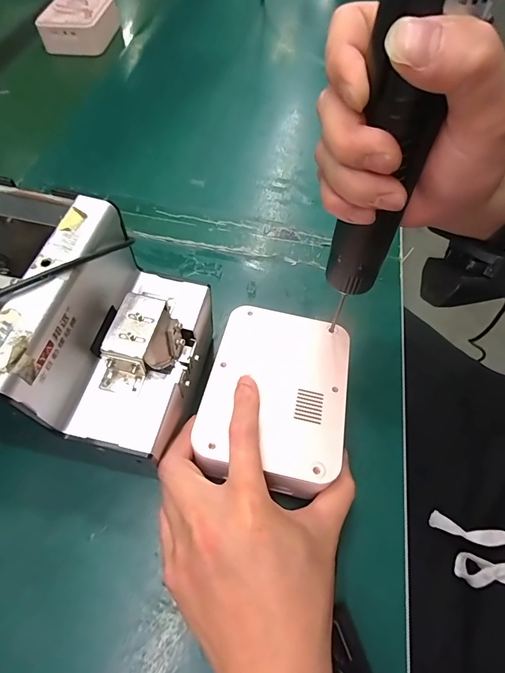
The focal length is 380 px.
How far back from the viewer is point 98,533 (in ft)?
0.905

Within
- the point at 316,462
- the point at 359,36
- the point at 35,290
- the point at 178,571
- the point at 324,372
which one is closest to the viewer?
the point at 359,36

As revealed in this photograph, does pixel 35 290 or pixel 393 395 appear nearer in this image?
pixel 35 290

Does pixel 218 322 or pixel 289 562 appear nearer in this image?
pixel 289 562

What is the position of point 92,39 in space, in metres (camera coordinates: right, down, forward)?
(-0.256, -0.476, 0.592)

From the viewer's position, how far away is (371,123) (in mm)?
163

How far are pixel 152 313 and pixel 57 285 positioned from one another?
0.194ft

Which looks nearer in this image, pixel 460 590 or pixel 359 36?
pixel 359 36

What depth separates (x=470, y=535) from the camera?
348 millimetres

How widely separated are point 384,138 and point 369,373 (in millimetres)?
226

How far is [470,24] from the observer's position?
0.398 ft

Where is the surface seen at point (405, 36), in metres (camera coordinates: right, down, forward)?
(0.053, -0.103, 0.124)

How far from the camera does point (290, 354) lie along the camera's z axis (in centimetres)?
29.3

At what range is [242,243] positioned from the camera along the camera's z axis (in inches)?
15.96

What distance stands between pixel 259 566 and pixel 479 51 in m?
0.236

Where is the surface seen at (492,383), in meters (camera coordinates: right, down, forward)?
(0.296, 0.057, 0.467)

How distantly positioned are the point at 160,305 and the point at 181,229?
0.631ft

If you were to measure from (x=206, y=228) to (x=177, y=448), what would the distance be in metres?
0.248

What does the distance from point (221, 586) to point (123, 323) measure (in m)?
0.153

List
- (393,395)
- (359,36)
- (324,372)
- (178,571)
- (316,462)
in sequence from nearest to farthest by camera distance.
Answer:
(359,36)
(178,571)
(316,462)
(324,372)
(393,395)

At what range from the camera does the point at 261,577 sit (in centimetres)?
19.8

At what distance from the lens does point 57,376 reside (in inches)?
9.39

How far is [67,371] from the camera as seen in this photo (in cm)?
24.3
